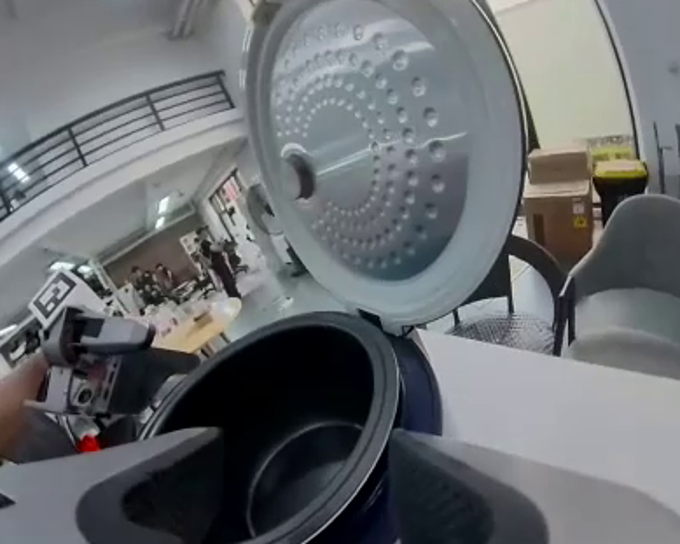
- hey which is further back, point (x=537, y=254) or point (x=217, y=83)
- Point (x=217, y=83)
- Tell me how far into the scene point (x=186, y=100) sits, measured from the camera.
- 3.98m
- For this image, is the camera closer to point (x=551, y=278) or not, when compared with point (x=242, y=133)? Yes or no?
- Yes
- Which object, point (x=107, y=88) or point (x=520, y=251), has more distance to the camera?
- Point (x=107, y=88)
- What's the length of the vector from point (x=520, y=251) to point (x=107, y=88)?
- 5.70m
